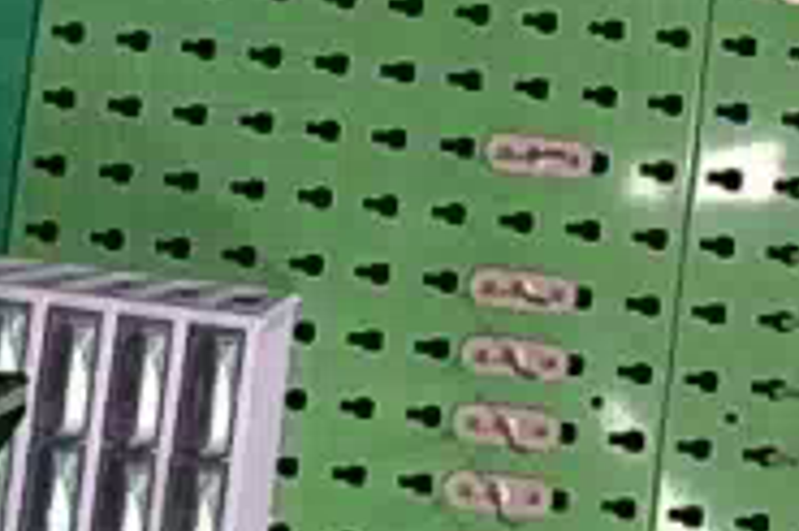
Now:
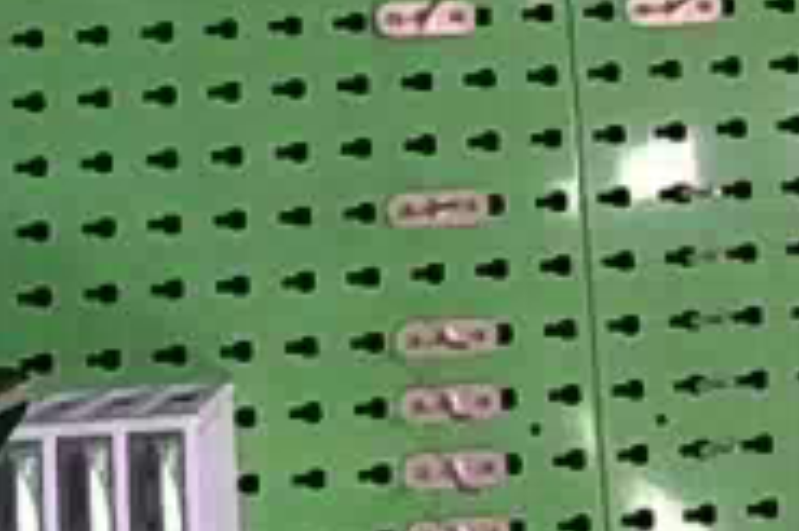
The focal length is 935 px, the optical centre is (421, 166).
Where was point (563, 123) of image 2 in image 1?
[686, 91]
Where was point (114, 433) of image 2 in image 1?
[176, 321]
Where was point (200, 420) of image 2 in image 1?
[262, 325]
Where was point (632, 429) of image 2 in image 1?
[698, 422]
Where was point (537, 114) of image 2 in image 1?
[660, 77]
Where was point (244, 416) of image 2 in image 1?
[303, 331]
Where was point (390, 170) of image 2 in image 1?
[496, 108]
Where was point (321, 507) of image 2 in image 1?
[364, 437]
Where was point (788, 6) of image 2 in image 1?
out of view
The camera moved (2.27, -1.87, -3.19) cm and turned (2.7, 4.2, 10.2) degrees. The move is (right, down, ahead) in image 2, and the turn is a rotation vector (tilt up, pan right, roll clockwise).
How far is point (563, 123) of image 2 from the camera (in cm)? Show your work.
In image 1: (686, 91)
Lens distortion: small
Without the rotation = (686, 91) rotated by (-2.7, -4.2, -10.2) degrees = (600, 97)
Disparity in x = 600 - 563 = 37 px
Pixels from centre = 600 - 421 = 179 px
Depth = (focal length * move right - pixels from centre * move ahead) / disparity = (935 * 2.27 - 179 * (-3.19)) / 37 = (2122.45 - (-571.01)) / 37 = 2693.46 / 37 = 72.8 cm
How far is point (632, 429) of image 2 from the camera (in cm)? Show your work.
In image 1: (698, 422)
Lens distortion: small
Without the rotation = (698, 422) rotated by (-2.7, -4.2, -10.2) degrees = (672, 417)
Disparity in x = 672 - 632 = 40 px
Pixels from centre = 672 - 421 = 251 px
Depth = (focal length * move right - pixels from centre * move ahead) / disparity = (935 * 2.27 - 251 * (-3.19)) / 40 = (2122.45 - (-800.69)) / 40 = 2923.14 / 40 = 73.1 cm
